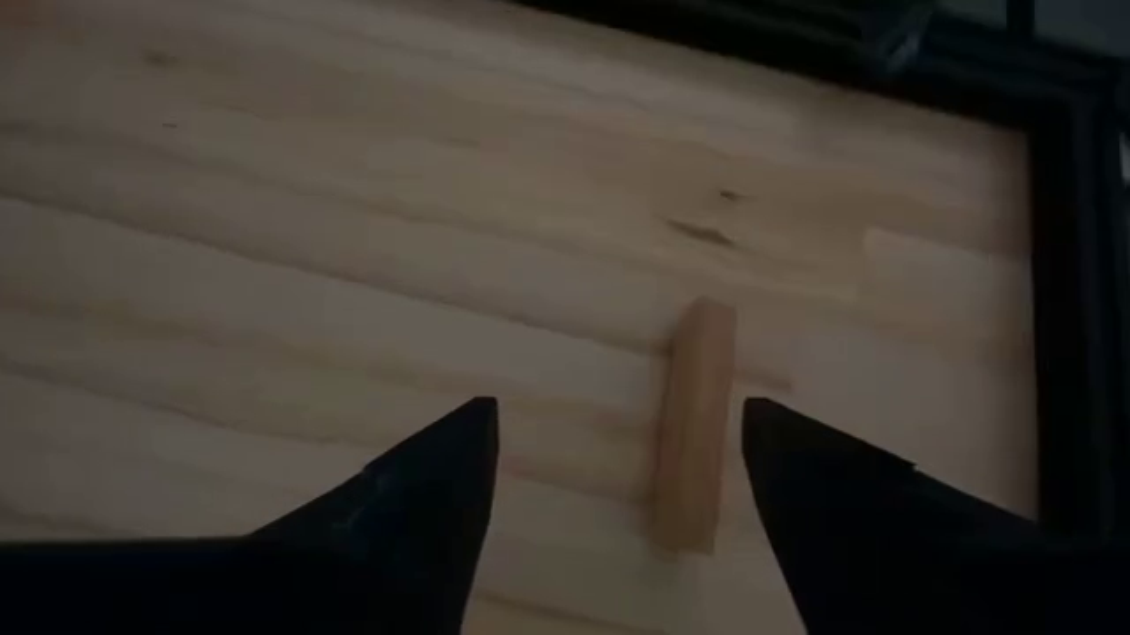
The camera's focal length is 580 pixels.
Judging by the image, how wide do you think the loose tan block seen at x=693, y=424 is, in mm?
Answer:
23 millimeters
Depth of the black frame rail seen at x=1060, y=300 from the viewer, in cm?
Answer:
21.0 centimeters
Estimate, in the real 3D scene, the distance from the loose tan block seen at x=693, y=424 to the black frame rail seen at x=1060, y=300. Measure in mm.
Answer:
150 millimeters
